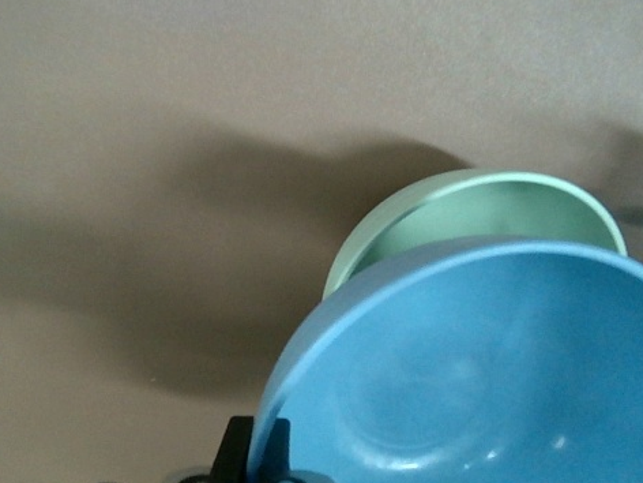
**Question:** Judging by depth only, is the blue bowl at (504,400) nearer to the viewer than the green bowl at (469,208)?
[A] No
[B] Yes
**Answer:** B

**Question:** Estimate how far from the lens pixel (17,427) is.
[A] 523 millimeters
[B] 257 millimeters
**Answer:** B

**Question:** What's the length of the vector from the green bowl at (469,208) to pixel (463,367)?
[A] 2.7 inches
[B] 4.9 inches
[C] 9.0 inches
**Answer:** A

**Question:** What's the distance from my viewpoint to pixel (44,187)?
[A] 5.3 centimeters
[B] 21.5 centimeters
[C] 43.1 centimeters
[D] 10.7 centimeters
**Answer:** B

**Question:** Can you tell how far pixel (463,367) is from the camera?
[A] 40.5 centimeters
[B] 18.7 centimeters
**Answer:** B

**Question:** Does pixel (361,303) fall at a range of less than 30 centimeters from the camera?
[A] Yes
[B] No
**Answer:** A

